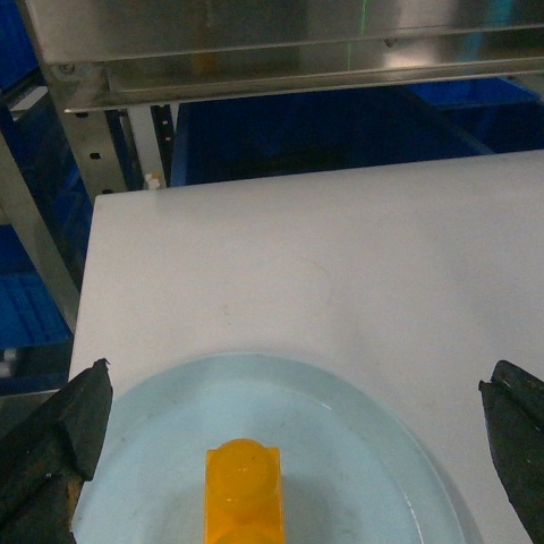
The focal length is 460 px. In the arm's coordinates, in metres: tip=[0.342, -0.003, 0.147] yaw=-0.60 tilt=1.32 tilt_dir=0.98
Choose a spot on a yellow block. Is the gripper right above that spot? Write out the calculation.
Yellow block: pixel (244, 496)
Going straight down, the gripper lands at: (291, 525)
Error right in the picture ~ -0.017 m
Error up in the picture ~ 0.008 m
Picture right, in the arm's axes = (cos(yaw), sin(yaw)) = (cos(-0.60), sin(-0.60)) = (0.825, -0.565)
Picture up, in the arm's axes = (-sin(yaw), cos(yaw)) = (0.565, 0.825)
Move = error right * picture right + error up * picture up = -0.017 * (0.825, -0.565) + 0.008 * (0.565, 0.825) = (-0.010, 0.016) m
Goal = tip + move = (0.342, -0.003) + (-0.010, 0.016) = (0.332, 0.013) m
Length of the move = sqrt((-0.010)**2 + 0.016**2) = 0.019 m
Lined up (within 0.02 m)? 0.019 < 0.02, so yes
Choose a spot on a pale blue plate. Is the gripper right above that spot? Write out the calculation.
Pale blue plate: pixel (381, 414)
Going straight down, the gripper lands at: (291, 525)
Error right in the picture ~ 0.049 m
Error up in the picture ~ 0.061 m
Picture right, in the arm's axes = (cos(yaw), sin(yaw)) = (cos(-0.60), sin(-0.60)) = (0.825, -0.565)
Picture up, in the arm's axes = (-sin(yaw), cos(yaw)) = (0.565, 0.825)
Move = error right * picture right + error up * picture up = 0.049 * (0.825, -0.565) + 0.061 * (0.565, 0.825) = (0.075, 0.023) m
Goal = tip + move = (0.342, -0.003) + (0.075, 0.023) = (0.417, 0.020) m
Length of the move = sqrt(0.075**2 + 0.023**2) = 0.078 m
Lined up (within 0.02 m)? 0.078 >= 0.02, so no
